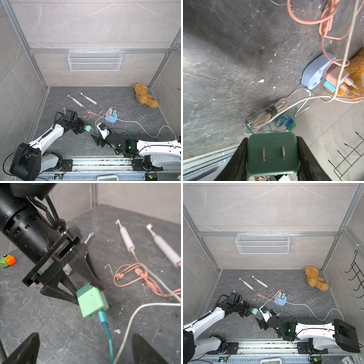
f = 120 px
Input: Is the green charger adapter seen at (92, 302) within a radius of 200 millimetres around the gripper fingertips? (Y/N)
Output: Y
